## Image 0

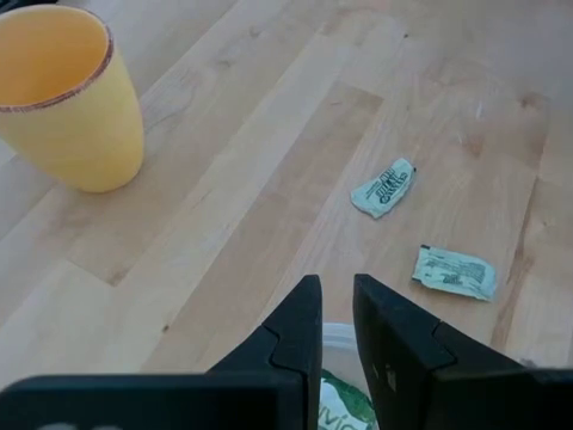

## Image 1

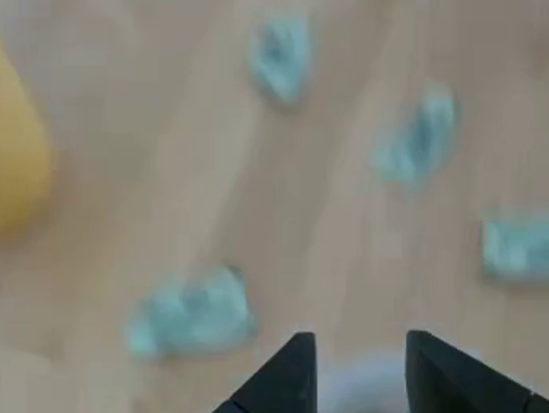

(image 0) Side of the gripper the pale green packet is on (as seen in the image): right
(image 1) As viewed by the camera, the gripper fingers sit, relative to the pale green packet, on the left.
